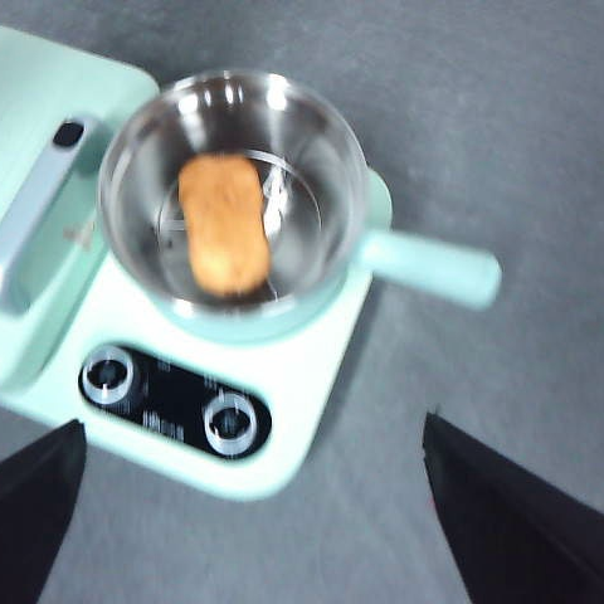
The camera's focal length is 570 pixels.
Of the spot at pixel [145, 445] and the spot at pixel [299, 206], the spot at pixel [145, 445] is lower.
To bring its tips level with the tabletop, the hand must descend 0.305 meters.
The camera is 0.432 meters above the tabletop.
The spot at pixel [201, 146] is 0.121 meters above the tabletop.
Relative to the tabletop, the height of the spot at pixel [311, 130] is 0.133 meters.
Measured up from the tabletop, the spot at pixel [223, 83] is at 0.147 meters.
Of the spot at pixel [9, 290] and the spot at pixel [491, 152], the spot at pixel [9, 290] is higher.
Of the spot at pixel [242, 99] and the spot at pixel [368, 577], the spot at pixel [242, 99] is higher.
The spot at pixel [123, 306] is 0.054 meters above the tabletop.
